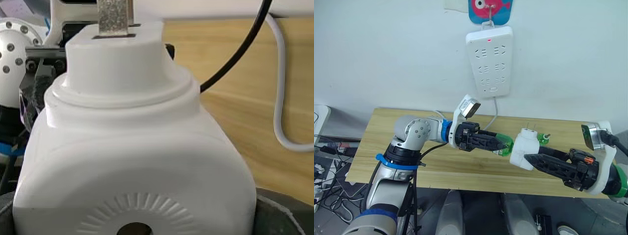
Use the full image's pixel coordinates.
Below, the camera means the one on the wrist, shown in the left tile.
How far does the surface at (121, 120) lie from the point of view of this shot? approx. 3.2 in
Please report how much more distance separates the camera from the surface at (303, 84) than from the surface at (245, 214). approx. 12.6 in
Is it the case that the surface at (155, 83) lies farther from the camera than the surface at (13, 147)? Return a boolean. false
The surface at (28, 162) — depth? approx. 3.4 in
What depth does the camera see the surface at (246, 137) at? approx. 16.9 in
